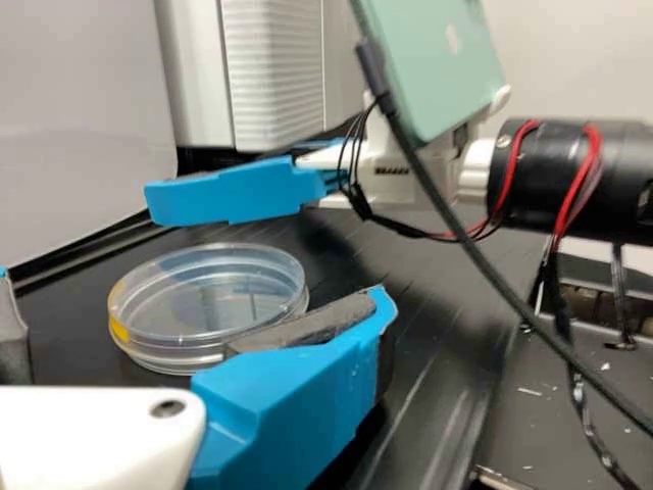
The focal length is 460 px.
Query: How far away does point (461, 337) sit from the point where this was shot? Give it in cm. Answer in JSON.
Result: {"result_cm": 20.0}
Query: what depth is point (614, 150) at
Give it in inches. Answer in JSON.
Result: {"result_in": 7.1}
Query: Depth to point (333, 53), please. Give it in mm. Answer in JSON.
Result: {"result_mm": 489}
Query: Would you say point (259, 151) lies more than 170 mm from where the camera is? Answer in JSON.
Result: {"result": true}
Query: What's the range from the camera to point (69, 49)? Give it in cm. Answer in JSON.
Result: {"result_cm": 27.7}
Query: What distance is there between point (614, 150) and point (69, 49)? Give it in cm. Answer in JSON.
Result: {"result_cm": 29.4}
